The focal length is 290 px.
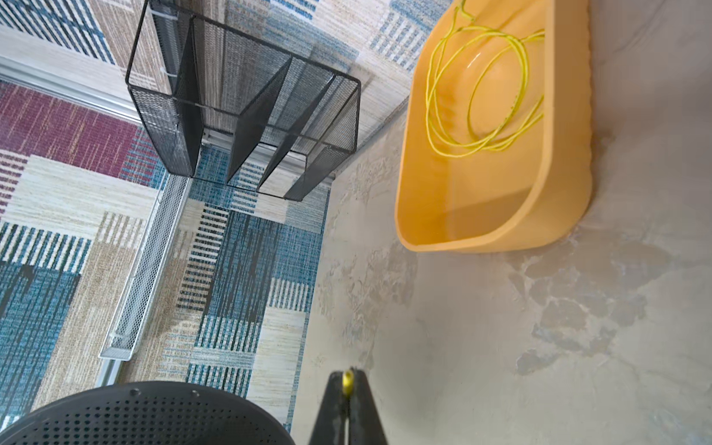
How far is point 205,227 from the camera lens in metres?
0.725

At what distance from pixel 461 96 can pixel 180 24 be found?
1.275ft

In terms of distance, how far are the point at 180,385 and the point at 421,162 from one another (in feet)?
0.940

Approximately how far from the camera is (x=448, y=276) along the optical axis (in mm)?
315

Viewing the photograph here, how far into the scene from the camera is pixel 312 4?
403mm

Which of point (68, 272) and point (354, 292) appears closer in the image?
point (354, 292)

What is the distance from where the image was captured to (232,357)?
701 mm

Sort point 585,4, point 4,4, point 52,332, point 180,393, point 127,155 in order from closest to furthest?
point 180,393, point 585,4, point 4,4, point 52,332, point 127,155

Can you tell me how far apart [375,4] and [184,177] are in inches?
20.47

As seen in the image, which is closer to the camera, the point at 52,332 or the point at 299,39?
the point at 299,39

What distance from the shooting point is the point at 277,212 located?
0.811 m

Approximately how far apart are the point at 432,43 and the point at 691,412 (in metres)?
0.346

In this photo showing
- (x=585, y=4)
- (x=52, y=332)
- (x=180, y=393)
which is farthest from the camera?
(x=52, y=332)

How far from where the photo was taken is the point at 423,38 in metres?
0.421

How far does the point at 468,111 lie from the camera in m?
0.341

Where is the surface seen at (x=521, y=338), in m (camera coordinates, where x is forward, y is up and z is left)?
(0.228, -0.084, -0.127)

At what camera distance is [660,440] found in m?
0.151

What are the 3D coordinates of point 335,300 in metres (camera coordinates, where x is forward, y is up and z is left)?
(0.590, -0.149, 0.042)

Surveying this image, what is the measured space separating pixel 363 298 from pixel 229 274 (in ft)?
1.371

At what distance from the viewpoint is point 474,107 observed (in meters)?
0.334

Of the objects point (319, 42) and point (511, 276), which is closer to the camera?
point (511, 276)

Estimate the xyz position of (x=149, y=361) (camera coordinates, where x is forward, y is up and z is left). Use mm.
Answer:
(631, -290, 461)

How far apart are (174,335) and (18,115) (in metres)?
0.556
